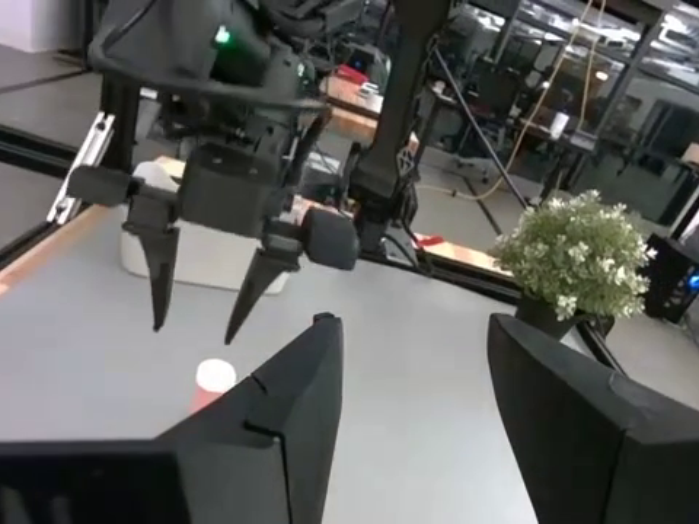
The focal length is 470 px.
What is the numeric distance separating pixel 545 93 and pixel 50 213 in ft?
13.069

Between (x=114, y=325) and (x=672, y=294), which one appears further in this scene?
(x=672, y=294)

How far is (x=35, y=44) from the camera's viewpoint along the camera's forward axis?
3442 millimetres

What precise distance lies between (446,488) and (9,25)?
4.232 metres

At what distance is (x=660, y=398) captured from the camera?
0.211 feet

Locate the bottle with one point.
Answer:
(213, 383)

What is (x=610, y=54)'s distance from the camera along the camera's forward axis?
395.9cm

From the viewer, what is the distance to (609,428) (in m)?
0.059

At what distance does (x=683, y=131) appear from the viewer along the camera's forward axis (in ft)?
13.768

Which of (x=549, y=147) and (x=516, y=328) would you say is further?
(x=549, y=147)

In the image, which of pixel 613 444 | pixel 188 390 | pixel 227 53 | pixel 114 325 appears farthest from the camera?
pixel 114 325

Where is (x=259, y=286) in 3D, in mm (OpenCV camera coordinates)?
(-59, 16, 322)

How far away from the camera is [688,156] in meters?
3.444

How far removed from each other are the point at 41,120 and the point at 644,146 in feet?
15.526

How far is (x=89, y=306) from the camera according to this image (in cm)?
46.1

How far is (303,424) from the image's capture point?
7.2cm

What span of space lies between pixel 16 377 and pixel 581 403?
0.422 metres

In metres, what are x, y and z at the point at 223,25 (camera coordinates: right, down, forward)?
(-0.061, -0.116, 0.235)
